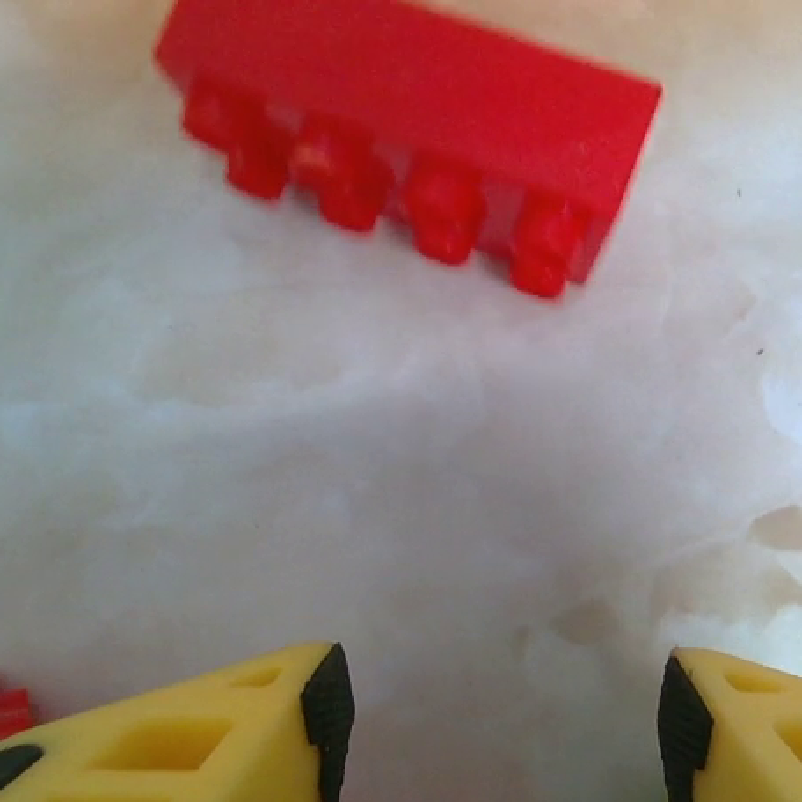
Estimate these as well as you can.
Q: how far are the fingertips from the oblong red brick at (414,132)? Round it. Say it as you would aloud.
Seven centimetres.
